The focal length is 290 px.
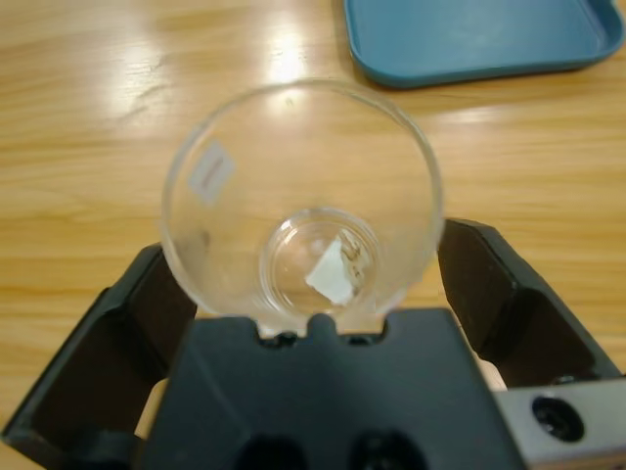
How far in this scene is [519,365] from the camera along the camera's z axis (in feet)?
0.257

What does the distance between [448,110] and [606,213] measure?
3.95 inches

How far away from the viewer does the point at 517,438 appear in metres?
0.043

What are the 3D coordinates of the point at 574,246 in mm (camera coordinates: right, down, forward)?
(128, -4, 143)

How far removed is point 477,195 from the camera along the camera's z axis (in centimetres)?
15.6

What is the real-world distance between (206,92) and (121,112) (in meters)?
0.062

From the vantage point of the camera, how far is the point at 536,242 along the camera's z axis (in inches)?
5.75

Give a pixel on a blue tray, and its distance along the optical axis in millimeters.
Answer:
[479, 38], 184 millimeters

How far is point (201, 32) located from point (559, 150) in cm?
25.2

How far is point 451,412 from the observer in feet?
0.140

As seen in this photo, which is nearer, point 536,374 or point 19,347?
point 536,374

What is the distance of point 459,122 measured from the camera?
17.0 centimetres

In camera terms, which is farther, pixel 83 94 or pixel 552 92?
pixel 83 94

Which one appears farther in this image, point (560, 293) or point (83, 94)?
point (83, 94)

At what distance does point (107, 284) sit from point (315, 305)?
120 mm

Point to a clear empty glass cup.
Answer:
[302, 196]

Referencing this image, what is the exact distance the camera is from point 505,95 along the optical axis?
172 mm

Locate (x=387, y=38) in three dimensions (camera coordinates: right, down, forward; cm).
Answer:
(4.5, -14.3, 19.2)

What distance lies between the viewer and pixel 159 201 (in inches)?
6.94
